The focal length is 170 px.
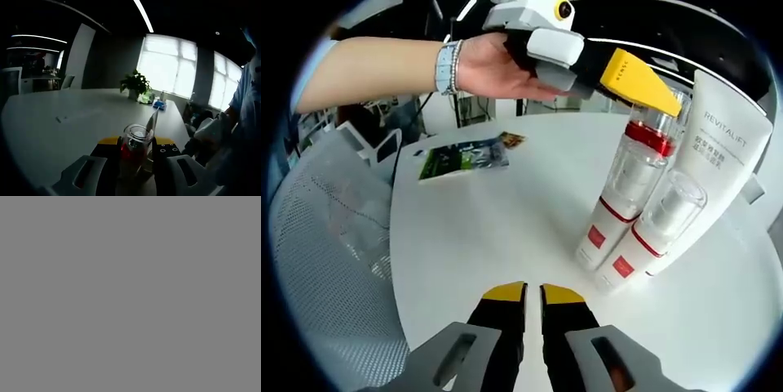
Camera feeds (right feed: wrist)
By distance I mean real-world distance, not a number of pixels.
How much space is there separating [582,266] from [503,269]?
7.5 centimetres

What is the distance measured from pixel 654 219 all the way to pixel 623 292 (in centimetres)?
10.1

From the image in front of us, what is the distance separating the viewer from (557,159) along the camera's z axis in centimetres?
30.1

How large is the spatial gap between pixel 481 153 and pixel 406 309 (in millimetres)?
270

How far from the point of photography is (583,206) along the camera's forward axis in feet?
0.716

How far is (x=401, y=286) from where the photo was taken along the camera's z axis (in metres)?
0.122

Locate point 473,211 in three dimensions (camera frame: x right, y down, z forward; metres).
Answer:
(-0.072, 0.008, 0.200)

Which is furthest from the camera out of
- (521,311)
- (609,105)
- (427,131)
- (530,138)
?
(427,131)

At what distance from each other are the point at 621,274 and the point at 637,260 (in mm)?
21

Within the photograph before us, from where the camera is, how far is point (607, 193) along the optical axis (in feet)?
0.335

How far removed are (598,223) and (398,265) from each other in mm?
201

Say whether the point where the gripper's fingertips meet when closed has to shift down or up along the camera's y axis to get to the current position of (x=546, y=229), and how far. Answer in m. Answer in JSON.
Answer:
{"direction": "up", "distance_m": 0.028}

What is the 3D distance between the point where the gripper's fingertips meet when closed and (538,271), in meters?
0.027

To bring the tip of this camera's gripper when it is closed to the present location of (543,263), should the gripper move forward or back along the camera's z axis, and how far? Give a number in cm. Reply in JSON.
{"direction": "forward", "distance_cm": 3.1}

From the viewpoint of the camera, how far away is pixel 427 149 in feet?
1.041

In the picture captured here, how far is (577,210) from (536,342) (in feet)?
0.519

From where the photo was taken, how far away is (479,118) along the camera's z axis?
238.6 cm

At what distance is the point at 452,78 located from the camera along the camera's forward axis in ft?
0.411

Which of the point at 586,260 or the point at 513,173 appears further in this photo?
the point at 513,173

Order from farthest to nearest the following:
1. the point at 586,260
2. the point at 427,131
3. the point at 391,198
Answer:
the point at 427,131
the point at 391,198
the point at 586,260

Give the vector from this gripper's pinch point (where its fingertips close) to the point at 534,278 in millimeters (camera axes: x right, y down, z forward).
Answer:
(-10, 12, 20)

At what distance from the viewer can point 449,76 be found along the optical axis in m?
0.125

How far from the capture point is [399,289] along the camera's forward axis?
0.119 metres

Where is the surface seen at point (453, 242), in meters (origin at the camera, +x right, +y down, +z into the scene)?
(-0.084, 0.041, 0.167)

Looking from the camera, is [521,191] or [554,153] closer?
[521,191]

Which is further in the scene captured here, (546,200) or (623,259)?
(546,200)

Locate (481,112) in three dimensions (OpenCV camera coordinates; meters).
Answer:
(-0.806, -1.449, 2.344)
